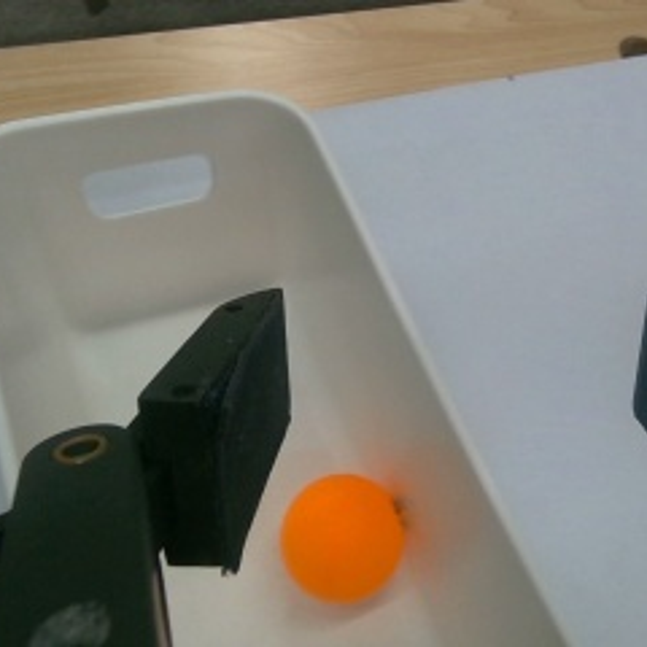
> Planning a pinch grasp on the orange ball: how wide is it in cm?
4.1 centimetres
> From this vantage point, how far off is the orange ball in cm?
19.1 centimetres
